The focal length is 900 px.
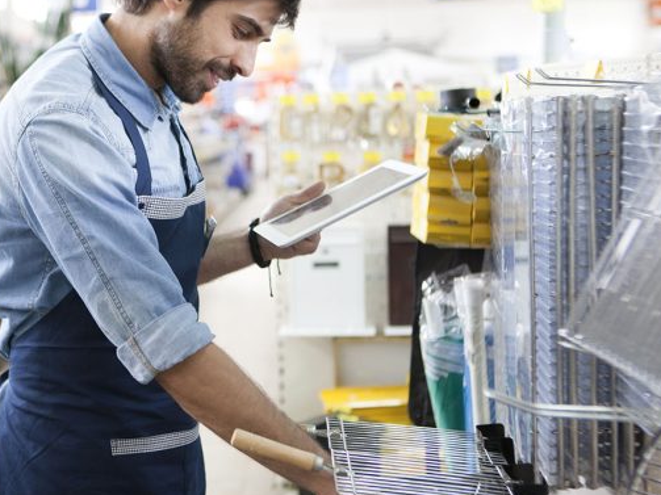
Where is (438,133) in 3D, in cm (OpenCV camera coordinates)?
(26, -28, 225)

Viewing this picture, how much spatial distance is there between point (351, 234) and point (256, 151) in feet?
57.1

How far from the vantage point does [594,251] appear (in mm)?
1350

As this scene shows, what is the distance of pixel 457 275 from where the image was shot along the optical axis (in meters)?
2.33

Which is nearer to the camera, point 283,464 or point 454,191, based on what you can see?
point 283,464

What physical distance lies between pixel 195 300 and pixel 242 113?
59.5 ft

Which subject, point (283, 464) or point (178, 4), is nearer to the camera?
point (283, 464)

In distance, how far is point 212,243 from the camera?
2085 millimetres

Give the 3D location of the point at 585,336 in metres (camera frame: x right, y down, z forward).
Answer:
(0.30, 0.11, 1.10)

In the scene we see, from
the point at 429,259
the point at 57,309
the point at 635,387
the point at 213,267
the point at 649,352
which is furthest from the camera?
the point at 429,259

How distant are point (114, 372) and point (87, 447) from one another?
147 millimetres

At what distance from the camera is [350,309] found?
13.2ft

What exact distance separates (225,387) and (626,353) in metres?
0.58

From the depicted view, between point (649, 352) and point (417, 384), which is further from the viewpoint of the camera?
point (417, 384)

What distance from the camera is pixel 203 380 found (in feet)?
4.40

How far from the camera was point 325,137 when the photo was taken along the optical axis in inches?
168

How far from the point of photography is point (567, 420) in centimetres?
137

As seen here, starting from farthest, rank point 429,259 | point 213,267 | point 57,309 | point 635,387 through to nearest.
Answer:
point 429,259
point 213,267
point 57,309
point 635,387

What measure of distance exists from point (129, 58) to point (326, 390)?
8.39 ft

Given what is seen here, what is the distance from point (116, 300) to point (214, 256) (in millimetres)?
778

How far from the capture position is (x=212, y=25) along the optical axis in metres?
1.57

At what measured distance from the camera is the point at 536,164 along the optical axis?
1417 millimetres

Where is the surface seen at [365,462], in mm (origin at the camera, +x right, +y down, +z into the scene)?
(52, 318, 1339)
